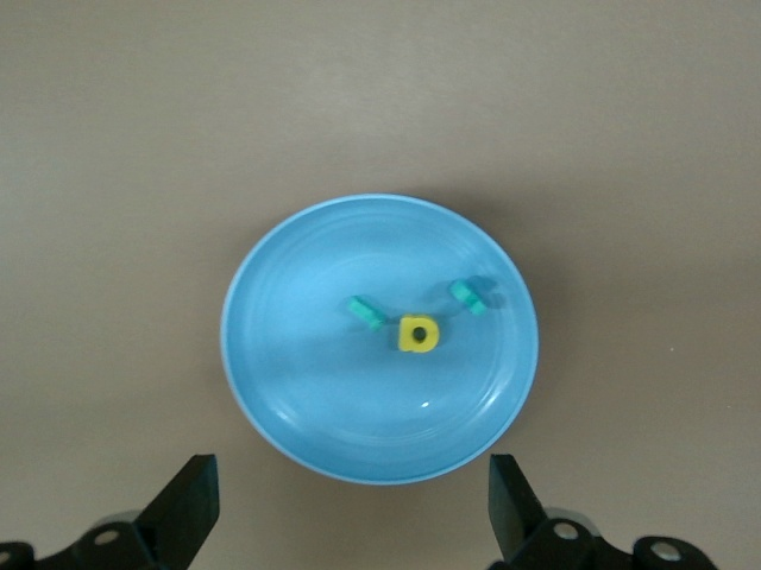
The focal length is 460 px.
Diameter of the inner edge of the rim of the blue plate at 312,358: 7 in
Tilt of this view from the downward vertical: 16°
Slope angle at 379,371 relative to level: 1°
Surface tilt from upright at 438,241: 70°
